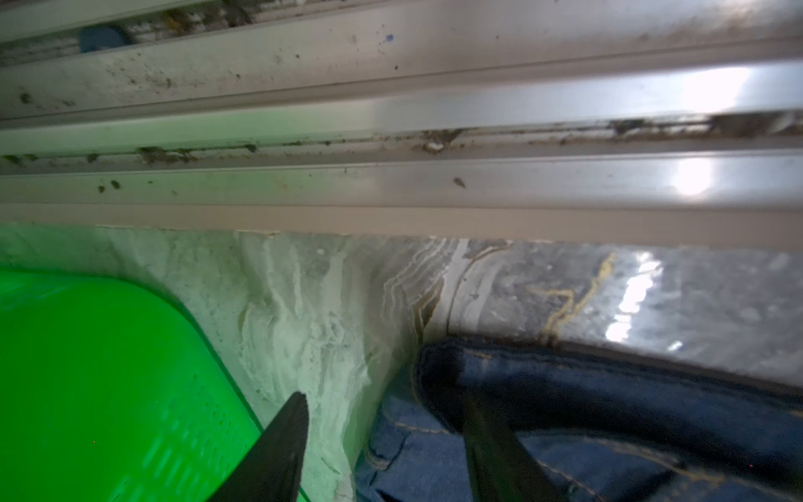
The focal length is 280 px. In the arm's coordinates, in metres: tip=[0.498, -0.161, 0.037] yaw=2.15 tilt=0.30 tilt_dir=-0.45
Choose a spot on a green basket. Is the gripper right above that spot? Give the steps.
Green basket: at (87, 369)
Going straight down, the gripper lands at: (392, 351)
Error right in the image ≈ -0.090 m
Error up in the image ≈ 0.014 m (measured in the arm's xy plane; from this camera angle, the point appears below the landing spot)
Image right, in the arm's axes = (cos(yaw), sin(yaw)) = (cos(2.15), sin(2.15)) = (-0.547, 0.837)
Image up, in the arm's axes = (-sin(yaw), cos(yaw)) = (-0.837, -0.547)
Move = error right × image right + error up × image up = -0.090 × (-0.547, 0.837) + 0.014 × (-0.837, -0.547) = (0.038, -0.083) m
Target = tip + move = (0.498, -0.161) + (0.038, -0.083) = (0.536, -0.244) m
Distance to move = √(0.038² + (-0.083)²) = 0.091 m
Lined up (within 0.02 m)? 0.091 ≥ 0.02, so no
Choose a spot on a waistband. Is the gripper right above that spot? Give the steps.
Waistband: at (609, 404)
Going straight down, the gripper lands at: (392, 351)
Error right in the image ≈ 0.072 m
Error up in the image ≈ 0.006 m (measured in the arm's xy plane; from this camera angle, the point appears below the landing spot)
Image right, in the arm's axes = (cos(yaw), sin(yaw)) = (cos(2.15), sin(2.15)) = (-0.547, 0.837)
Image up, in the arm's axes = (-sin(yaw), cos(yaw)) = (-0.837, -0.547)
Move = error right × image right + error up × image up = 0.072 × (-0.547, 0.837) + 0.006 × (-0.837, -0.547) = (-0.044, 0.057) m
Target = tip + move = (0.498, -0.161) + (-0.044, 0.057) = (0.454, -0.104) m
Distance to move = √((-0.044)² + 0.057²) = 0.072 m
Lined up (within 0.02 m)? 0.072 ≥ 0.02, so no
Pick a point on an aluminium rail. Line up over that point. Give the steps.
Aluminium rail: at (391, 130)
Going straight down, the gripper lands at: (392, 351)
Error right in the image ≈ -0.007 m
Error up in the image ≈ 0.074 m
Image right, in the arm's axes = (cos(yaw), sin(yaw)) = (cos(2.15), sin(2.15)) = (-0.547, 0.837)
Image up, in the arm's axes = (-sin(yaw), cos(yaw)) = (-0.837, -0.547)
Move = error right × image right + error up × image up = -0.007 × (-0.547, 0.837) + 0.074 × (-0.837, -0.547) = (-0.058, -0.046) m
Target = tip + move = (0.498, -0.161) + (-0.058, -0.046) = (0.440, -0.207) m
Distance to move = √((-0.058)² + (-0.046)²) = 0.074 m
Lined up before the move (within 0.02 m)? 0.074 ≥ 0.02, so no
